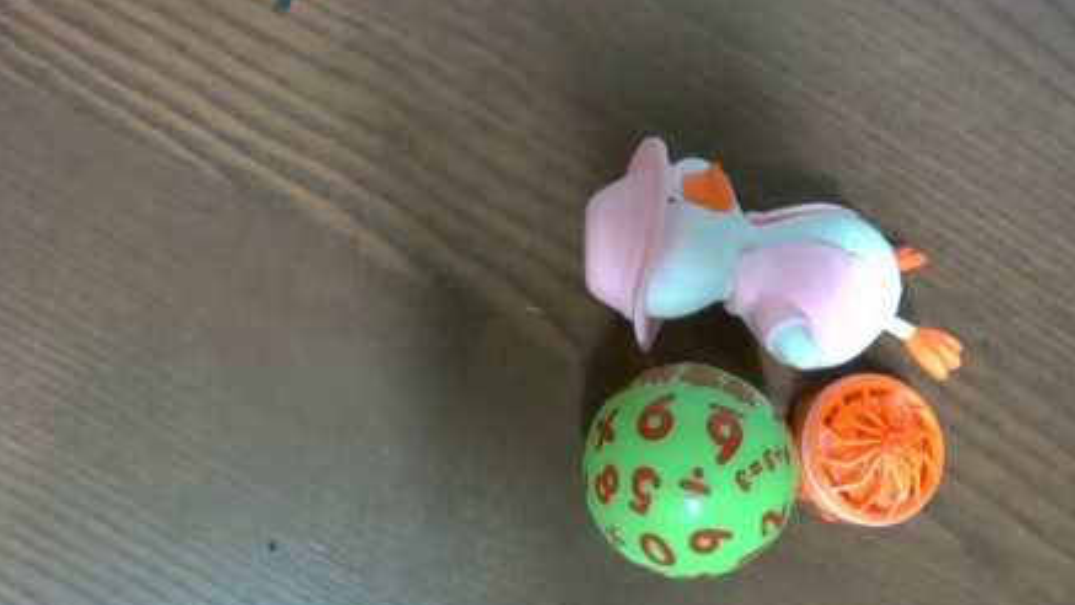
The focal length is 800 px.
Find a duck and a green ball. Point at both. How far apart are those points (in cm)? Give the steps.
Duck: pixel (798, 266), depth ~ 25.0 cm
Green ball: pixel (692, 466), depth ~ 22.0 cm
Difference across the image ~ 7.2 cm
Depth difference = 25.0 - 22.0 = 3.0 cm
Total distance = sqrt(difference across the image**2 + depth difference**2) = sqrt(7.2**2 + 3.0**2) = 7.8 cm
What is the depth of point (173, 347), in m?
0.268
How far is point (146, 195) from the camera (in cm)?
27.2
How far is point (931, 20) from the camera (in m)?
0.322
